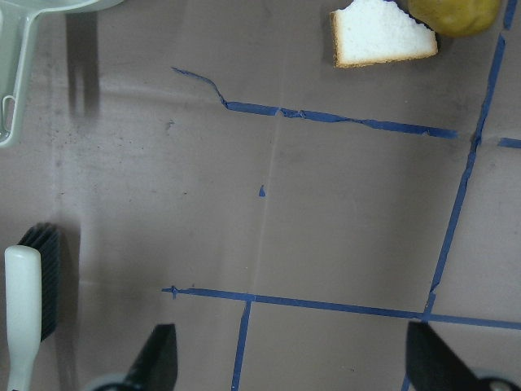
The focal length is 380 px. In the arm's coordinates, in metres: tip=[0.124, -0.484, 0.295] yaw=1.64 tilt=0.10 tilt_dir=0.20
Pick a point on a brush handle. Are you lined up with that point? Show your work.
Brush handle: pixel (22, 260)
Going straight down, the gripper lands at: (269, 192)
Offset right in the picture ≈ -0.272 m
Offset up in the picture ≈ -0.056 m
Picture right, in the arm's axes = (cos(yaw), sin(yaw)) = (cos(1.64), sin(1.64)) = (-0.069, 0.998)
Picture up, in the arm's axes = (-sin(yaw), cos(yaw)) = (-0.998, -0.069)
Move = offset right × picture right + offset up × picture up = -0.272 × (-0.069, 0.998) + (-0.056) × (-0.998, -0.069) = (0.075, -0.268) m
Goal = tip + move = (0.124, -0.484) + (0.075, -0.268) = (0.199, -0.752) m
Distance to move = √(0.075² + (-0.268)²) = 0.278 m
Lined up (within 0.02 m)? 0.278 ≥ 0.02, so no
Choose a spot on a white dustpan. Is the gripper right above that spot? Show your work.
White dustpan: pixel (19, 14)
Going straight down, the gripper lands at: (269, 192)
Offset right in the picture ≈ -0.230 m
Offset up in the picture ≈ 0.190 m
Picture right, in the arm's axes = (cos(yaw), sin(yaw)) = (cos(1.64), sin(1.64)) = (-0.069, 0.998)
Picture up, in the arm's axes = (-sin(yaw), cos(yaw)) = (-0.998, -0.069)
Move = offset right × picture right + offset up × picture up = -0.230 × (-0.069, 0.998) + 0.190 × (-0.998, -0.069) = (-0.174, -0.243) m
Goal = tip + move = (0.124, -0.484) + (-0.174, -0.243) = (-0.050, -0.727) m
Distance to move = √((-0.174)² + (-0.243)²) = 0.299 m
Lined up (within 0.02 m)? 0.299 ≥ 0.02, so no
